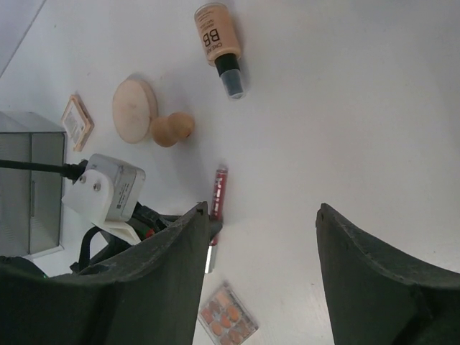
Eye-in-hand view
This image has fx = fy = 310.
- How far in front of the end effector tip, along its axis, is the tan bottle at pixel 211,17?
(A) 0.231 m
(B) 0.113 m
- (A) 0.231 m
- Determine if the end effector, advanced 0.5 m along its pointing direction, would still be short of the round peach powder disc at pixel 133,104.
(A) Yes
(B) No
- (B) No
- Estimate the left/right move needed to align the gripper with the round peach powder disc at pixel 133,104.
(A) left: 0.181 m
(B) right: 0.181 m
- (A) left: 0.181 m
- What advance is still needed to bring the fingertips level with the square peach-framed palette at pixel 228,323?
(A) 0.014 m
(B) 0.027 m
- (A) 0.014 m
- From the wrist camera view, is the tan bottle at pixel 211,17 on the gripper's left side?
(A) No
(B) Yes
- (B) Yes
- What is the lateral distance, with direction, from the gripper tips to the square peach-framed palette at pixel 228,323?
(A) left: 0.045 m
(B) right: 0.045 m
- (A) left: 0.045 m
